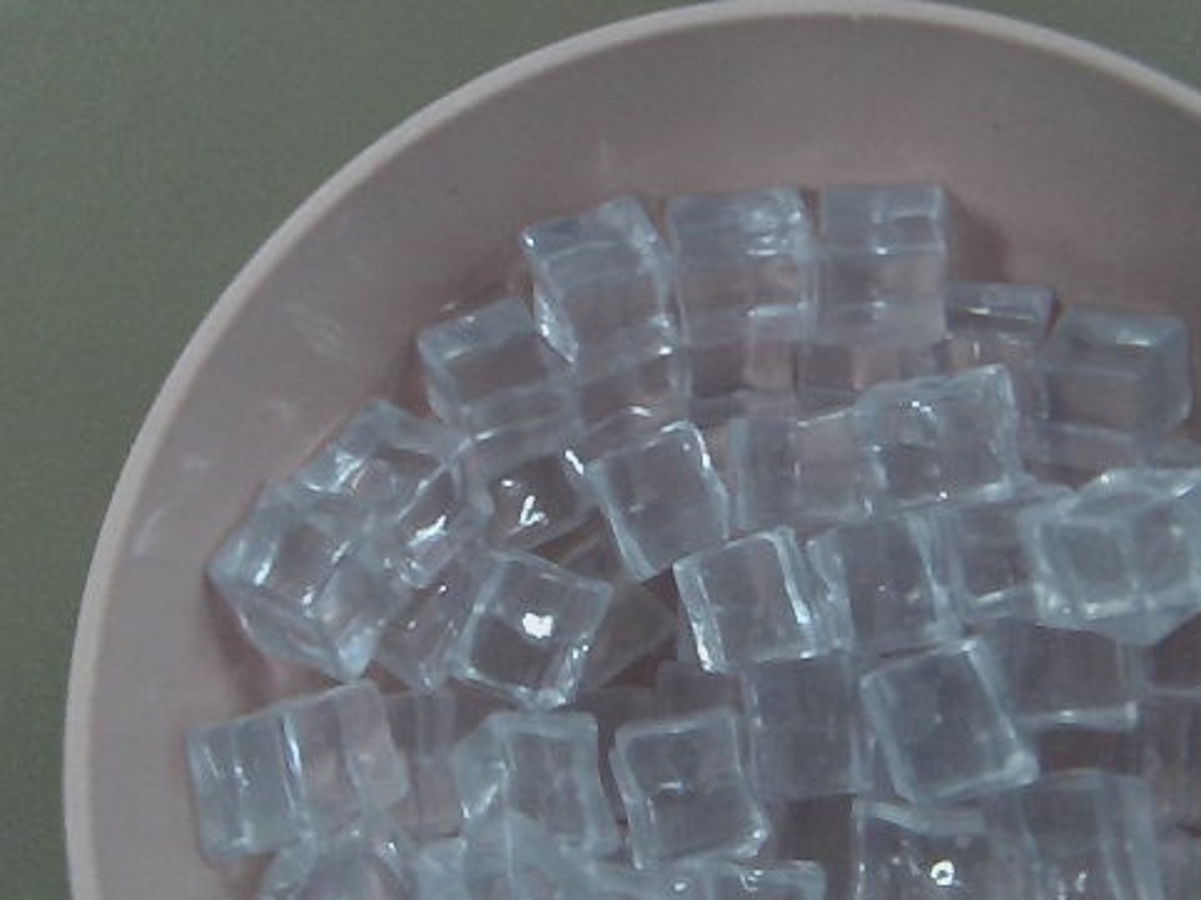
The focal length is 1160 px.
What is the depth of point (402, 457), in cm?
19.6
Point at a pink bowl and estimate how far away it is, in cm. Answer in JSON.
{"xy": [1110, 185], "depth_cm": 18.1}
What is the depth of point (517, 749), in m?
0.191
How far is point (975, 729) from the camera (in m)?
0.183
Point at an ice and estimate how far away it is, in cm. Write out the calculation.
Pixel: (955, 746)
Edges: (921, 653), (972, 796)
Size in the image = √((972 − 921)² + (796 − 653)²) = 152 px
Actual size ≈ 2.3 cm
Distance from the camera = focal length × actual size / size in the image = 1160 × 2.3 / 152 = 17.6 cm
